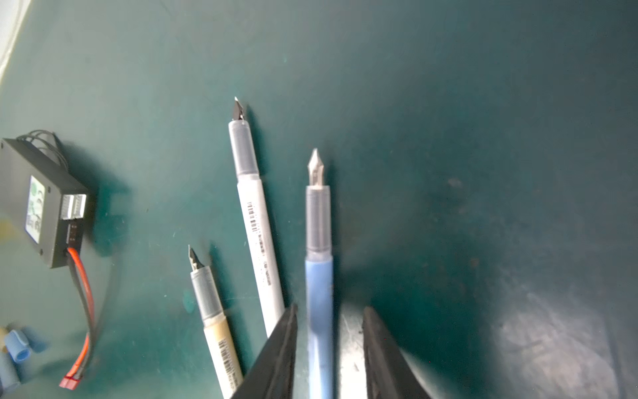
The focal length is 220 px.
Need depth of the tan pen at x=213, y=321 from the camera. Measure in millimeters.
It's 127 mm away.

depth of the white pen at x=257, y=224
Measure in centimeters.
11.4 cm or so.

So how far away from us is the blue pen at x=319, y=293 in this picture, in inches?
The depth is 3.9 in.

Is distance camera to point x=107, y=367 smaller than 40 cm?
yep

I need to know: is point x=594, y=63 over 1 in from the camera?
yep

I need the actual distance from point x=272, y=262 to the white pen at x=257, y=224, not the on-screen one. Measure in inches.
Just about 0.8 in.

